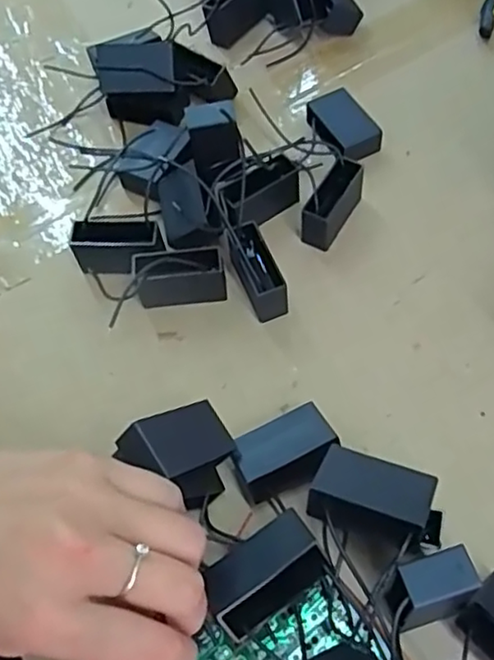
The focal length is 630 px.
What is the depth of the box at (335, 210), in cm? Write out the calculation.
Opposite edges: (358, 163), (305, 244)
Actual span ≈ 5.8 cm
Span in pixels = sqrt((358 - 305)^2 + (244 - 163)^2) = 97 px
Distance = focal length * actual span / span in pixels = 630 * 5.8 / 97 = 37.7 cm
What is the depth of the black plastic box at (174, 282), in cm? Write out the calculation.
Opposite edges: (135, 280), (225, 272)
Actual span ≈ 5.0 cm
Span in pixels = sqrt((225 - 135)^2 + (280 - 272)^2) = 90 px
Distance = focal length * actual span / span in pixels = 630 * 5.0 / 90 = 35.0 cm
